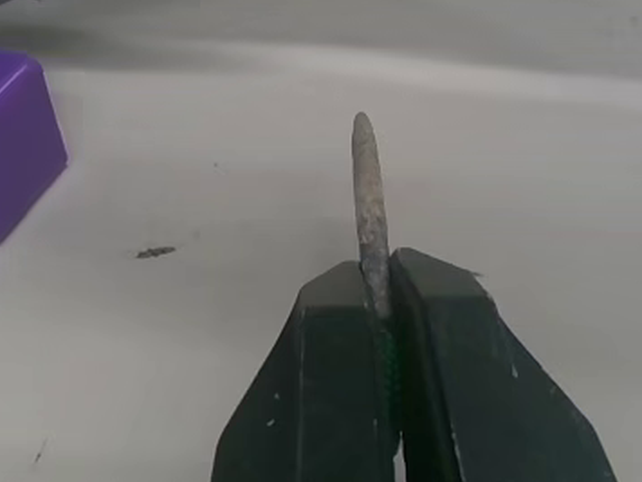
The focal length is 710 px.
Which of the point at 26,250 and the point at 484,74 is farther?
the point at 484,74

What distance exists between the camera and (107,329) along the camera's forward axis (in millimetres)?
133

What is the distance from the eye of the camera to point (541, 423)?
6.6 cm

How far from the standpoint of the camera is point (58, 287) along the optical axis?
0.459ft

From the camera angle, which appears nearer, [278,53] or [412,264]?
[412,264]

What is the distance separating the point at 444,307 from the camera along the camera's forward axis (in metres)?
0.077

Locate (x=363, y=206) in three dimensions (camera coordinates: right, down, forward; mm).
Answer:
(7, -5, 112)

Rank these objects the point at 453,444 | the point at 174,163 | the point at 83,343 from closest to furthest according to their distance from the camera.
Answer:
the point at 453,444
the point at 83,343
the point at 174,163

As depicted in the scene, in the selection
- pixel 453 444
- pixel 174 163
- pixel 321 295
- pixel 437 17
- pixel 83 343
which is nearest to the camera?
pixel 453 444

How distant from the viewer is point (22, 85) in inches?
5.58

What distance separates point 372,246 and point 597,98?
0.115 meters

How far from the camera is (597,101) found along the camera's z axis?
0.613 ft

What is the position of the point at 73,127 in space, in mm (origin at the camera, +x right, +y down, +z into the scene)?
(-62, -28, 175)

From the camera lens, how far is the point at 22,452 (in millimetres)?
114

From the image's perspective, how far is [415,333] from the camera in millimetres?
76

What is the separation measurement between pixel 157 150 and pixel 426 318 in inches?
4.36

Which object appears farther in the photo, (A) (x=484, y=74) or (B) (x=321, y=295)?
(A) (x=484, y=74)

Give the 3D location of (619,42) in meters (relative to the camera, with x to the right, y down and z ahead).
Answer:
(0.089, -0.059, 0.209)

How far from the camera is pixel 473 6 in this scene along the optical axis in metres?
0.223

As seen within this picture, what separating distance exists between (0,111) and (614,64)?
161 millimetres

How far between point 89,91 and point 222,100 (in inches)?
1.40

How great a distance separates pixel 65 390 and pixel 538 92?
13.8 centimetres

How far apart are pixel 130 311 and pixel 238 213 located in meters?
0.033
